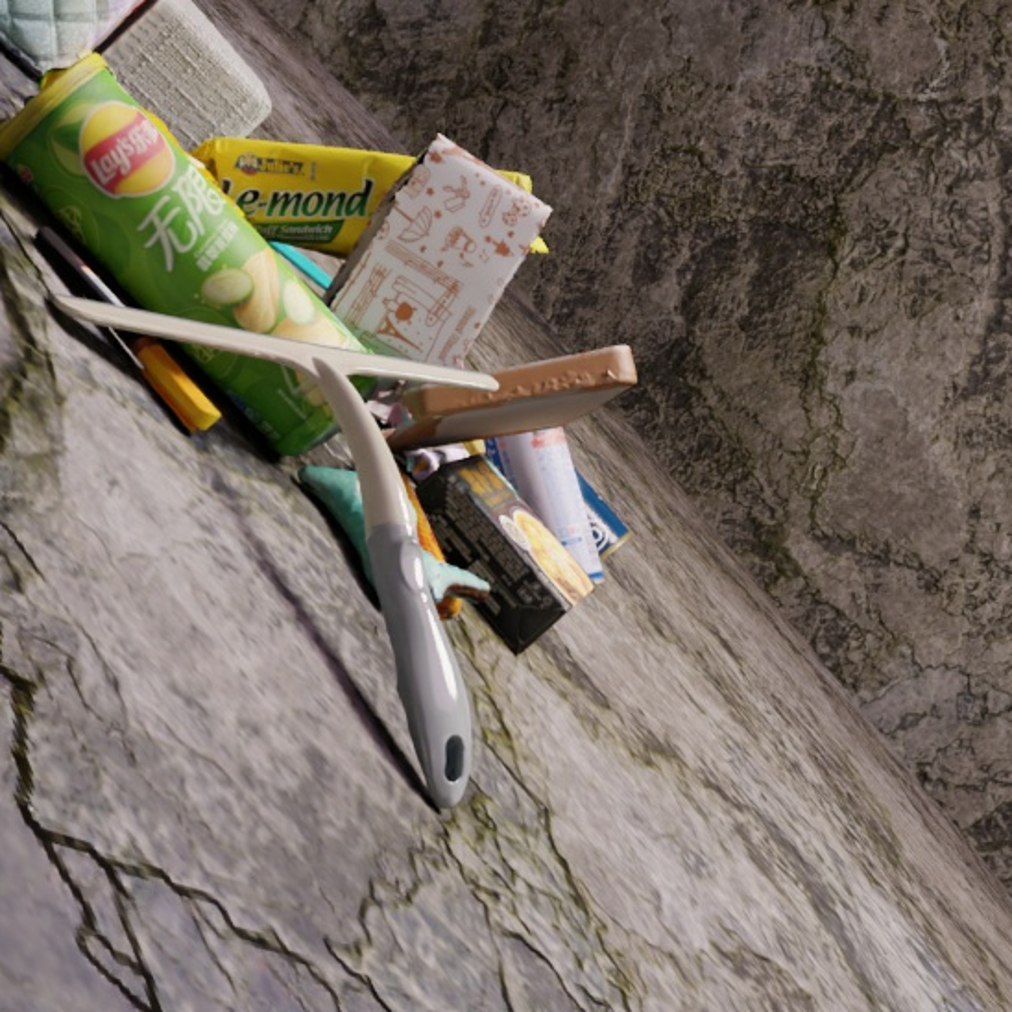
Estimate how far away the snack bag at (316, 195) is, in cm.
114.4
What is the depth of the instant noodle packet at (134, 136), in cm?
101.2
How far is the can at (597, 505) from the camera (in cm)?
118.4
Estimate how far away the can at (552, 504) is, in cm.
112.0
